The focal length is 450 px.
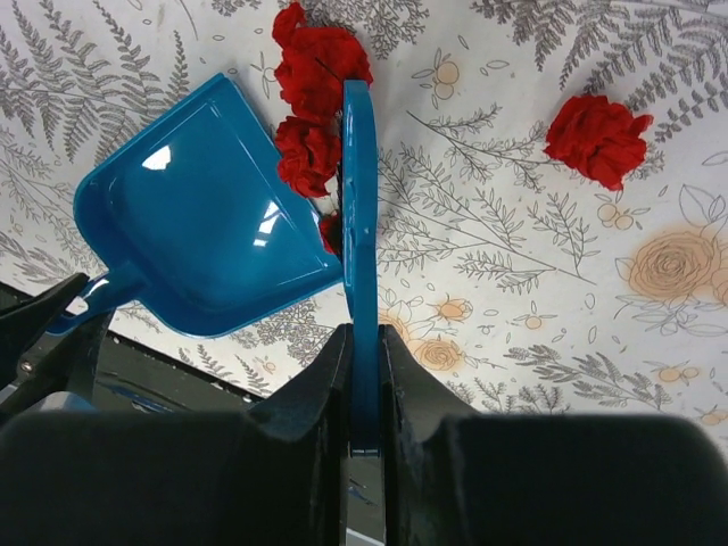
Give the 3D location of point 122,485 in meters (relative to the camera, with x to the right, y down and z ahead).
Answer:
(-0.017, 0.014, 0.031)

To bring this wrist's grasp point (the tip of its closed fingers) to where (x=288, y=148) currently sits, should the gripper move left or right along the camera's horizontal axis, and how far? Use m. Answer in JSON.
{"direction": "left", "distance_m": 0.036}

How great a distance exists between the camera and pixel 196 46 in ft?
0.716

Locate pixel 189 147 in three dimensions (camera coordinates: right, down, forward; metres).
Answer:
(-0.098, -0.071, 0.243)

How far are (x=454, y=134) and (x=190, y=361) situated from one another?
0.261m

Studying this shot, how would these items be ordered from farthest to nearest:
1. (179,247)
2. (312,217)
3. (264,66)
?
(179,247)
(312,217)
(264,66)

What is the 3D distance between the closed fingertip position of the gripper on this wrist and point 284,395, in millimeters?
63

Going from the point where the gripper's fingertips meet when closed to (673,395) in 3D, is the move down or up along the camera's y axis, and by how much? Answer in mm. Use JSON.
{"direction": "down", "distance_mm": 54}

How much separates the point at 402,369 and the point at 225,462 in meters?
0.074

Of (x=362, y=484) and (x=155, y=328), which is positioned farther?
(x=362, y=484)

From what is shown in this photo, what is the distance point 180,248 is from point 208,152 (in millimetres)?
66

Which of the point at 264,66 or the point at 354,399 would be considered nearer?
the point at 354,399

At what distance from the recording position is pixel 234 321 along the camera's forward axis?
281 mm

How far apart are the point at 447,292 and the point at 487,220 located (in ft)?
0.171

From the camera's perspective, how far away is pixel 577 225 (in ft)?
0.752

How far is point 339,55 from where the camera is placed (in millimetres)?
197

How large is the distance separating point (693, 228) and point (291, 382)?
22.1cm

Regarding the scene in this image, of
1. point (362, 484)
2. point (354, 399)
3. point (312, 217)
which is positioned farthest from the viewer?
point (362, 484)

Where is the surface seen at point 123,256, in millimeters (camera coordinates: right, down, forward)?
(-144, -13, 260)

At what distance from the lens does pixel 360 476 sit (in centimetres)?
38.3

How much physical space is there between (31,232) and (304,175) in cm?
22.6

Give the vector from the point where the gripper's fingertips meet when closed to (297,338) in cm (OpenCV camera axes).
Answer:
(-4.8, 2.3, 16.2)

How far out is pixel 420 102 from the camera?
0.697ft

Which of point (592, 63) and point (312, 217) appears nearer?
point (592, 63)

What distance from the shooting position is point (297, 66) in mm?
197

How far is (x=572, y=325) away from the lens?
10.32 inches

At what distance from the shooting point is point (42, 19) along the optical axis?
226mm
